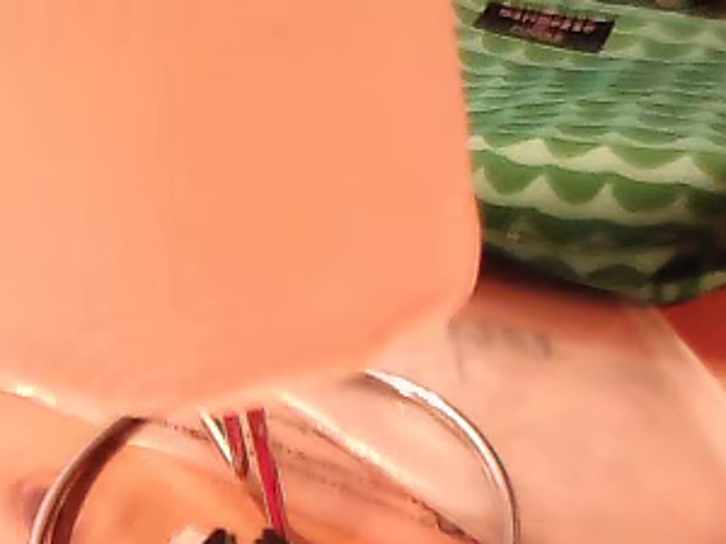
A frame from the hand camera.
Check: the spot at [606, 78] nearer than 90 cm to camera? yes
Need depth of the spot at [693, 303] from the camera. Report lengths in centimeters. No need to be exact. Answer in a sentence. The z-distance from the camera to the spot at [693, 303] is 38 cm.
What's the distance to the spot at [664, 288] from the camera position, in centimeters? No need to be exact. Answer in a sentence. The camera sees the spot at [664, 288] at a depth of 37 cm.
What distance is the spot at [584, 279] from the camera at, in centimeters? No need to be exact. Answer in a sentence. The z-distance from the camera to the spot at [584, 279] is 36 cm.
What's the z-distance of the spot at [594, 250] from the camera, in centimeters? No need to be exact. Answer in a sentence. As far as I can tell, the spot at [594, 250] is 35 cm from the camera.
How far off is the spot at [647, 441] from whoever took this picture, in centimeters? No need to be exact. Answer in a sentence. The spot at [647, 441] is at a depth of 34 cm.
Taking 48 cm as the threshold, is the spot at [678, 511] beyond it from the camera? no
